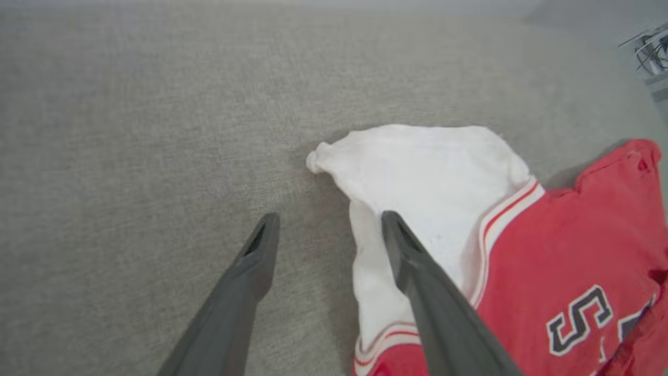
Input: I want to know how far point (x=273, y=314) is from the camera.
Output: From the lens, point (x=273, y=314) is about 6 inches away.
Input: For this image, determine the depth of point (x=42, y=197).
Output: From the viewpoint of this photo, point (x=42, y=197) is 5 inches away.
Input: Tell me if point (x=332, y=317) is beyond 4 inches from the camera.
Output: yes
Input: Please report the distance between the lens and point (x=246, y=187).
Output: Point (x=246, y=187) is at a depth of 6 inches.
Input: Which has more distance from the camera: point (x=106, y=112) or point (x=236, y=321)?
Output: Of the two, point (x=236, y=321) and point (x=106, y=112), the farther is point (x=106, y=112).
